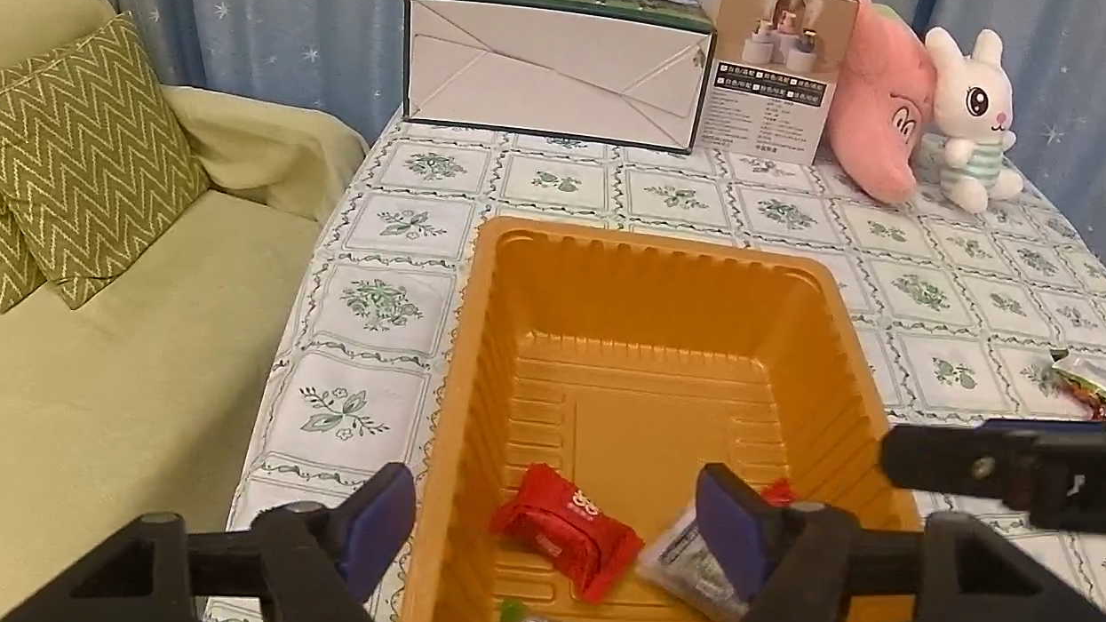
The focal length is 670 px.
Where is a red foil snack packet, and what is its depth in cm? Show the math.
Position in the image: (587, 545)
Opposite edges: (516, 495), (620, 574)
Apparent span = sqrt((620 - 516)**2 + (574 - 495)**2) = 131 px
Real span ~ 6.0 cm
Depth = focal length * real span / apparent span = 670 * 6.0 / 131 = 30.7 cm
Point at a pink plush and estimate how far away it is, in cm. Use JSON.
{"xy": [879, 115], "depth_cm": 58.7}
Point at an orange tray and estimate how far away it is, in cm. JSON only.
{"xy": [617, 360], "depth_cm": 40.1}
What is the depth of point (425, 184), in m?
0.52
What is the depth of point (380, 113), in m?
1.09
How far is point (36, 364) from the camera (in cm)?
72.3
